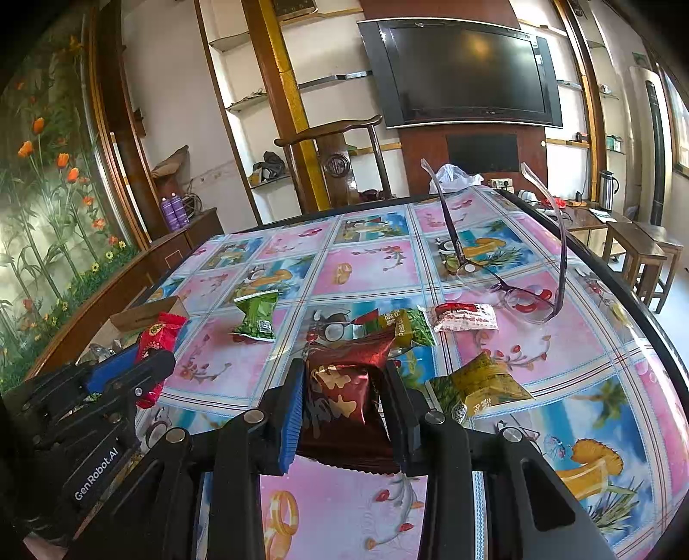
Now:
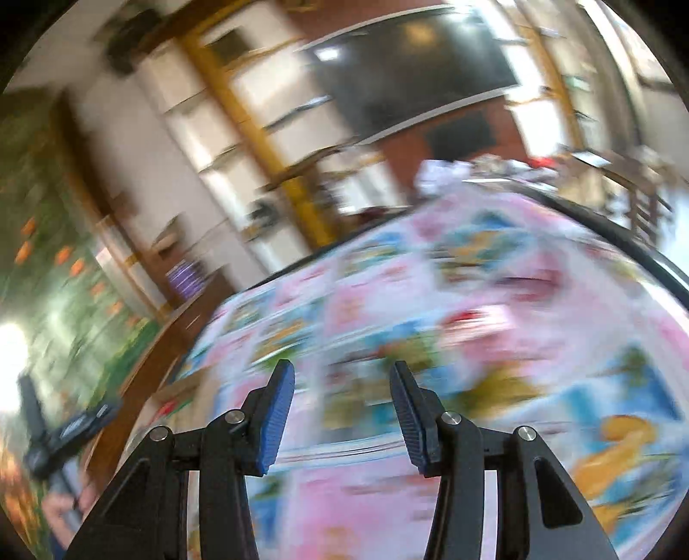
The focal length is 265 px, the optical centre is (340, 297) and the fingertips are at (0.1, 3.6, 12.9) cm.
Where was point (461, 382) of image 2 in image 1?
[441, 368]
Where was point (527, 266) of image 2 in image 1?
[526, 281]
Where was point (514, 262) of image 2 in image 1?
[514, 273]
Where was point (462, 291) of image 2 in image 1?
[457, 284]
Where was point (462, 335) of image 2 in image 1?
[447, 323]
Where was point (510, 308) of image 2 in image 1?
[501, 312]
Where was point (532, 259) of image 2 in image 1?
[532, 276]
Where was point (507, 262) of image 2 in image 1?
[508, 272]
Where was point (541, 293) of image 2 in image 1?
[535, 308]
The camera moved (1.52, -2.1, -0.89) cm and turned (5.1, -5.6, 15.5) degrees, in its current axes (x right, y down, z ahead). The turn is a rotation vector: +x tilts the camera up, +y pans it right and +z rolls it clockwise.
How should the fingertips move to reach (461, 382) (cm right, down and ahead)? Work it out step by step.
Match in image 1: (441, 368)
Lens distortion: too large to triangulate
Estimated depth ≈ 18.2 cm
Right of the camera ≈ 9.4 cm
Down from the camera ≈ 6.6 cm
From the fingertips = (right, down, depth) - fingertips = (9.4, 6.6, 18.2) - (0.1, 3.6, 12.9) = (9.3, 3.0, 5.3) cm
If I closed now, would that point be between the fingertips? no
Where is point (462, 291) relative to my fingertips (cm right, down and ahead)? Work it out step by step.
Match in image 1: (457, 284)
Lens distortion: small
Without the rotation = (457, 284) rotated by (-5.1, 5.6, -15.5) degrees = (483, 272)
Disparity in x = 483 - 462 = 21 px
Pixels from centre = 483 - 340 = 143 px
Depth = (focal length × move right - pixels from centre × move ahead) / disparity = (265 × 1.52 - 143 × (-0.89)) / 21 = (402.8 - (-127.27)) / 21 = 530.07 / 21 = 25.2 cm
Right of the camera ≈ 12.6 cm
Down from the camera ≈ -0.6 cm
From the fingertips = (right, down, depth) - fingertips = (12.6, -0.6, 25.2) - (0.1, 3.6, 12.9) = (12.5, -4.2, 12.3) cm
If I closed now, would that point be between the fingertips? no
